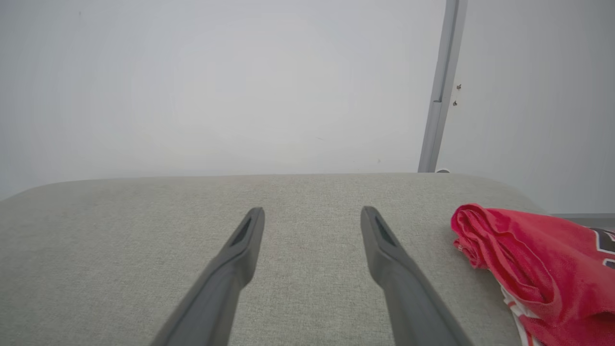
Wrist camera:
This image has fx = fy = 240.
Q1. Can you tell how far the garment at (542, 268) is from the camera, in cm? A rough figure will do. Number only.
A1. 19

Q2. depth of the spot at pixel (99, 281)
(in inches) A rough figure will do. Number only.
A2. 10

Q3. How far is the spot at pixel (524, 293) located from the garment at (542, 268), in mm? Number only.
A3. 27

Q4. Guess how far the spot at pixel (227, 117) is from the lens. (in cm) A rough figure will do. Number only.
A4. 60

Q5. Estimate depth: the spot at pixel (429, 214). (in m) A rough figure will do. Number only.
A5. 0.33

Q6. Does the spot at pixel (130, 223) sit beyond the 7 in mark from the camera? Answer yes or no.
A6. Yes.

